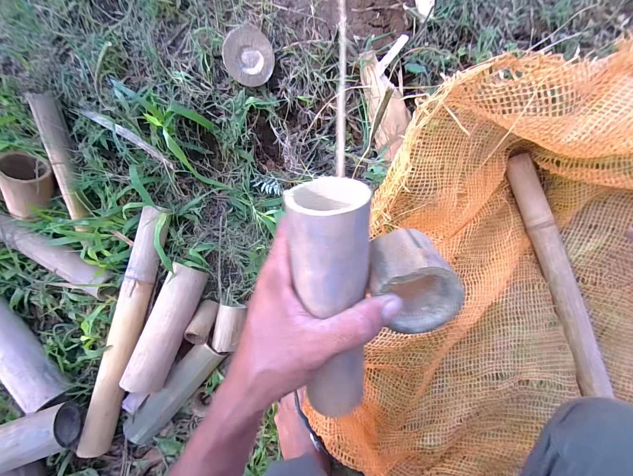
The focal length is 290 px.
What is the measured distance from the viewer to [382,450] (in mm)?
474

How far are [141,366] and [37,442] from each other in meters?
0.168

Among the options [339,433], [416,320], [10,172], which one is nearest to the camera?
[416,320]

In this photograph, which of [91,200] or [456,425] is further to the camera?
[91,200]

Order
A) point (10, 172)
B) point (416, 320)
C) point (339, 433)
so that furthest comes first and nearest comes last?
point (10, 172), point (339, 433), point (416, 320)

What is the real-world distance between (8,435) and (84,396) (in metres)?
0.096

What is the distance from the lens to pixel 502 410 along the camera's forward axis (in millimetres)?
468

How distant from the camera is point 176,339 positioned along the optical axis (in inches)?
19.21

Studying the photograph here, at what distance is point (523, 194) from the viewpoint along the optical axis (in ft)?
1.739

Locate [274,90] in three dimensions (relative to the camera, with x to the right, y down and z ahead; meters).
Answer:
(-0.063, -0.223, 0.444)

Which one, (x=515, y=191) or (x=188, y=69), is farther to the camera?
(x=515, y=191)

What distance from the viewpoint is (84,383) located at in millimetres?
518

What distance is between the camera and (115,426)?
49.4 cm

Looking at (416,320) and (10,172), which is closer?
(416,320)

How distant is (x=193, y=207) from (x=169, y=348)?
0.236 m

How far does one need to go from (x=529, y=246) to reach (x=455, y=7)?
1.352 ft

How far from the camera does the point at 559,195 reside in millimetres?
499

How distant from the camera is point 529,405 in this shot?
1.536ft

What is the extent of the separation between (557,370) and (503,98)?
43.3 centimetres

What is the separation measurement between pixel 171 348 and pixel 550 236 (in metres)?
0.674

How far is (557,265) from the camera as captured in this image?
1.674 feet

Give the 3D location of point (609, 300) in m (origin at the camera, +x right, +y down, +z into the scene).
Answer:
(0.508, 0.108, 0.509)

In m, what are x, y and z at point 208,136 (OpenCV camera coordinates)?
(-0.188, -0.177, 0.511)
